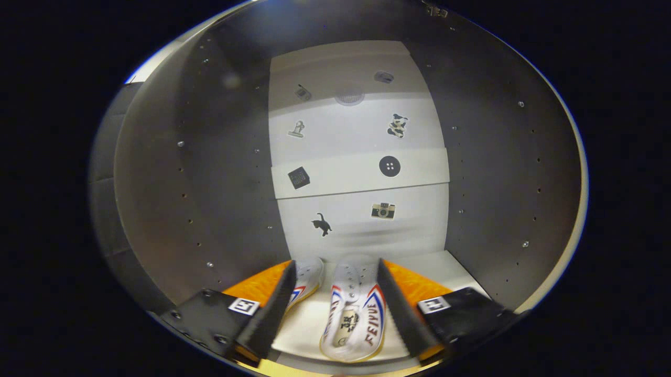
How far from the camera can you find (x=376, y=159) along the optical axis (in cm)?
29.5

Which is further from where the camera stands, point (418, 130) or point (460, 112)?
point (418, 130)

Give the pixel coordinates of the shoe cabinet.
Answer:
(493, 173)

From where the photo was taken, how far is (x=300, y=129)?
0.303 m

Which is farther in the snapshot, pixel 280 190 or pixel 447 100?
pixel 280 190

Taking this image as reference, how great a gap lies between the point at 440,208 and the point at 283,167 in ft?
1.041

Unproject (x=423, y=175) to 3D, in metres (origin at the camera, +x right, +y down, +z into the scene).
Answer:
(0.152, -0.042, 0.287)

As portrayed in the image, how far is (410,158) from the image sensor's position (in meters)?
0.287

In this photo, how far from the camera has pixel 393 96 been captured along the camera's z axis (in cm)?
27.2

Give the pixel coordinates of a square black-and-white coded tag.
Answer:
(244, 306)

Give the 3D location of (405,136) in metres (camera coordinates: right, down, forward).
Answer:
(0.119, -0.123, 0.282)

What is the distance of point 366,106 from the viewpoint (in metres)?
0.283

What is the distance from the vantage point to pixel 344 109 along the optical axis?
0.289m

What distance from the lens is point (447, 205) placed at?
0.287 m

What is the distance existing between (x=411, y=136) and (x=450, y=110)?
9.7 cm

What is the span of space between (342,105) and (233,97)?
20.0cm

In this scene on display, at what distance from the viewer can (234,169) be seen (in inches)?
8.22

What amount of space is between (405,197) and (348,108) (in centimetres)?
22.1
